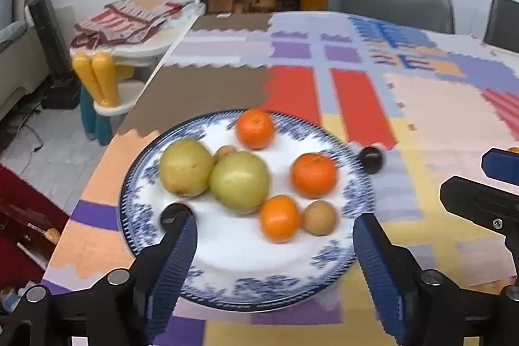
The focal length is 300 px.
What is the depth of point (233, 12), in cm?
130.5
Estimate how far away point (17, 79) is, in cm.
131.4
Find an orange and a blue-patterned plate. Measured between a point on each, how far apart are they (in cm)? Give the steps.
Orange: pixel (279, 216), depth: about 21.5 cm
Blue-patterned plate: pixel (238, 271), depth: about 20.4 cm
Difference across the image: about 5.0 cm
Depth difference = 21.5 - 20.4 = 1.1 cm
Total distance = sqrt(difference across the image^2 + depth difference^2) = sqrt(5.0^2 + 1.1^2) = 5.1 cm
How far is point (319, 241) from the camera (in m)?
0.224
